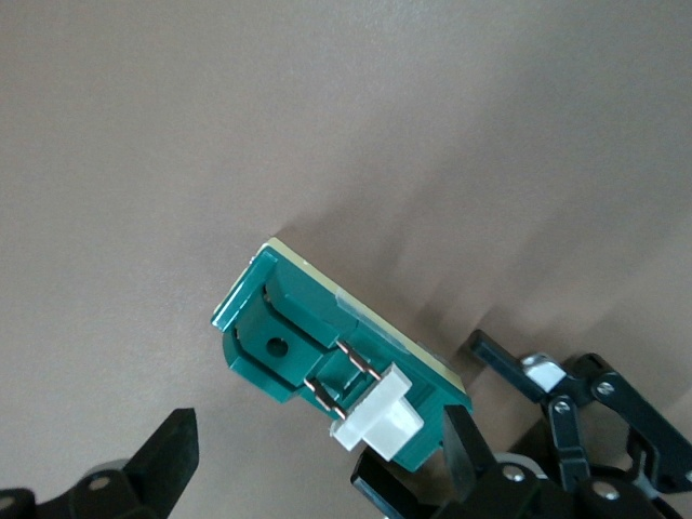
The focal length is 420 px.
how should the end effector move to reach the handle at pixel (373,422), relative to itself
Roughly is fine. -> 2 centimeters to the right / 1 centimeter down / 0 centimeters forward.
